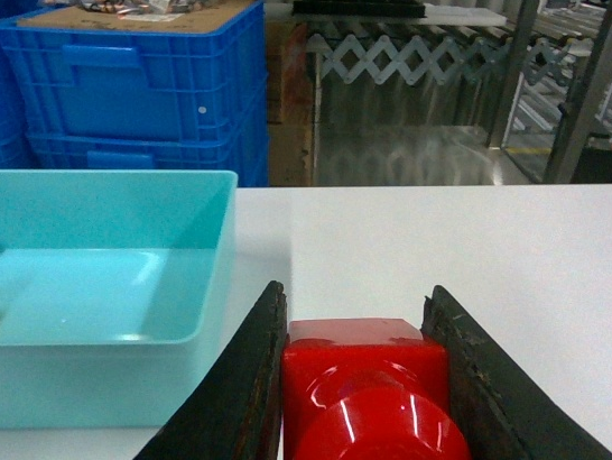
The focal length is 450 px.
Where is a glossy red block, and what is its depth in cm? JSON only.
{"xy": [365, 389], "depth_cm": 7.2}
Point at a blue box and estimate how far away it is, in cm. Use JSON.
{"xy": [119, 84], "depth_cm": 63.3}
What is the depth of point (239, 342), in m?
0.08
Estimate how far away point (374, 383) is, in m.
0.07
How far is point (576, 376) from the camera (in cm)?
40.3
